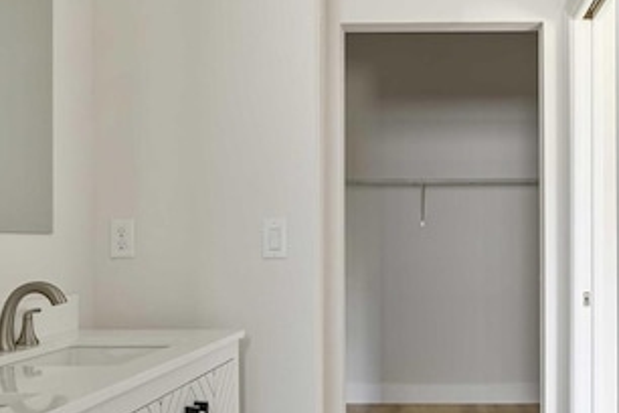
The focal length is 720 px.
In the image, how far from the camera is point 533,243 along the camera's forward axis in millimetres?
4622

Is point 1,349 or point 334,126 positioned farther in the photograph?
point 334,126

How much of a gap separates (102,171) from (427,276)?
2.86 meters

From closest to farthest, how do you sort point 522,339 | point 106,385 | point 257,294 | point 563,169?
point 106,385 → point 257,294 → point 563,169 → point 522,339

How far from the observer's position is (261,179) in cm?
219

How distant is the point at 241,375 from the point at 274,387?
0.10 metres

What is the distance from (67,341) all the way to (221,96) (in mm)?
812

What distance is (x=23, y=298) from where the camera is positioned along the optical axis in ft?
5.96

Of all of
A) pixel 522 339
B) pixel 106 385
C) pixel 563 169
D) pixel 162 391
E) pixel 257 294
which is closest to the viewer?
pixel 106 385

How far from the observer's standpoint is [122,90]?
7.56ft

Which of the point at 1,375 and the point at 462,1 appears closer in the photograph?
the point at 1,375

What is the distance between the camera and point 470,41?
4.68 meters

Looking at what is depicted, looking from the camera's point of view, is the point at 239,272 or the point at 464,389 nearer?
the point at 239,272

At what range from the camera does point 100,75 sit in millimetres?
2321

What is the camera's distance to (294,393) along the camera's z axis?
213cm

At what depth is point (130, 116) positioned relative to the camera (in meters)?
2.30

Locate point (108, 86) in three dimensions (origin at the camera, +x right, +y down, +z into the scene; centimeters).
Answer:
(-58, -35, 231)

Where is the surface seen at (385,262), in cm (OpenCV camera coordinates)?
(51, 37, 479)

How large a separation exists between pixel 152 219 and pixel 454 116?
2941 mm

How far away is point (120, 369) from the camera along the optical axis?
4.54ft

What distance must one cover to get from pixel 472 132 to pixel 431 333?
1.37 metres

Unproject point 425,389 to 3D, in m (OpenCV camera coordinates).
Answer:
(0.78, 1.23, 4.70)

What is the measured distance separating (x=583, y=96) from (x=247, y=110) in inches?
48.5
